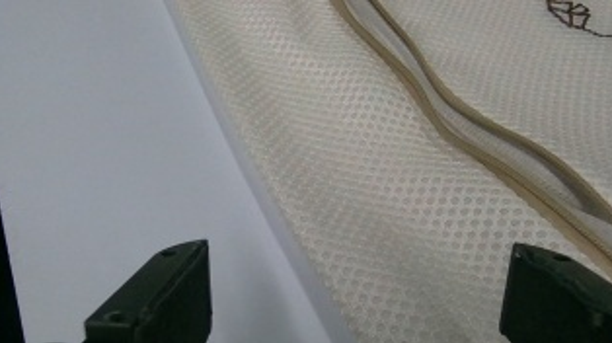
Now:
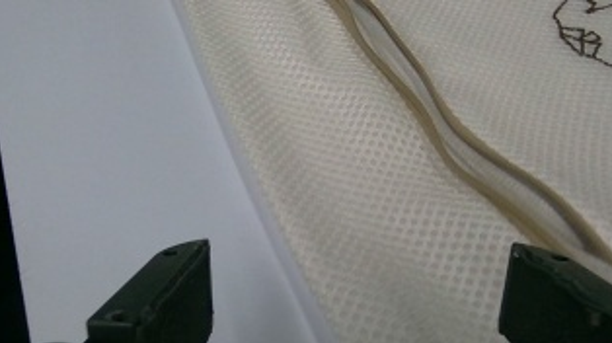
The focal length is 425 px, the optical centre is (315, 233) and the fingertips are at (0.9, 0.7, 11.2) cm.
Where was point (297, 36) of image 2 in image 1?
[286, 15]
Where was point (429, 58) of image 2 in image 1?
[418, 33]
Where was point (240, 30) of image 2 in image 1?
[229, 12]
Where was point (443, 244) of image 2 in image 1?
[441, 212]
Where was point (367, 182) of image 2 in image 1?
[361, 154]
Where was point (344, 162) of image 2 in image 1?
[337, 136]
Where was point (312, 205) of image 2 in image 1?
[306, 177]
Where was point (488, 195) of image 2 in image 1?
[483, 161]
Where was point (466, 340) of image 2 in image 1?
[479, 315]
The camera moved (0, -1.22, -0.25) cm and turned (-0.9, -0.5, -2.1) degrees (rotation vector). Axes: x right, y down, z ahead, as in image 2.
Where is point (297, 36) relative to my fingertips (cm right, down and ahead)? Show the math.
In image 1: (286, 15)
Lens distortion: small
Corrected for the turn = (286, 15) rotated by (0.9, 0.5, 2.1) degrees = (298, 6)
Parallax in y = 6 − 36 = -30 px
Pixels from centre = 6 − 233 = -227 px
Depth = (focal length × move down − pixels from centre × move ahead) / parallax = (425 × (-1.22) − (-227) × (-0.25)) / (-30) = (-518.5 − 56.75) / (-30) = -575.25 / (-30) = 19.2 cm
Right of the camera = (x − centre x) × depth / focal length = (297 − 315) × 19.2 / 425 = -0.8 cm
Down from the camera = (y − centre y) × depth / focal length = (36 − 233) × 19.2 / 425 = -8.9 cm
From the fingertips = (right, down, depth) − fingertips = (-0.8, -8.9, 19.2) − (0.9, 0.7, 11.2) = (-1.7, -9.6, 8.0) cm
Between the fingers? no
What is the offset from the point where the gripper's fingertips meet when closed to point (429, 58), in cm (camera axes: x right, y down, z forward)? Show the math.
In image 1: (418, 33)
Lens distortion: small
Corrected for the turn = (418, 33) rotated by (0.9, 0.5, 2.1) degrees = (430, 28)
Parallax in y = 28 − 58 = -30 px
Pixels from centre = 28 − 233 = -205 px
Depth = (focal length × move down − pixels from centre × move ahead) / parallax = (425 × (-1.22) − (-205) × (-0.25)) / (-30) = (-518.5 − 51.25) / (-30) = -569.75 / (-30) = 19.0 cm
Right of the camera = (x − centre x) × depth / focal length = (429 − 315) × 19.0 / 425 = 5.1 cm
Down from the camera = (y − centre y) × depth / focal length = (58 − 233) × 19.0 / 425 = -7.8 cm
From the fingertips = (right, down, depth) − fingertips = (5.1, -7.8, 19.0) − (0.9, 0.7, 11.2) = (4.2, -8.5, 7.8) cm
Between the fingers? no
